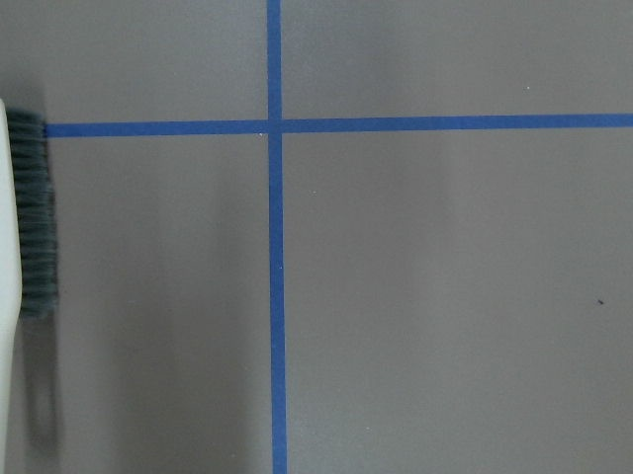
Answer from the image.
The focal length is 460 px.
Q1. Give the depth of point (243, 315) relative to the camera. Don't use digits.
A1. thirty-two centimetres

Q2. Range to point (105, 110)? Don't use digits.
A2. thirty-three centimetres

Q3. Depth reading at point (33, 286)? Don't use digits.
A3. thirty-one centimetres

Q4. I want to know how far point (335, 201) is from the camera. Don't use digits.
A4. thirty-three centimetres

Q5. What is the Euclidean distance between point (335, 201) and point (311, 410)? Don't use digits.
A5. fifteen centimetres

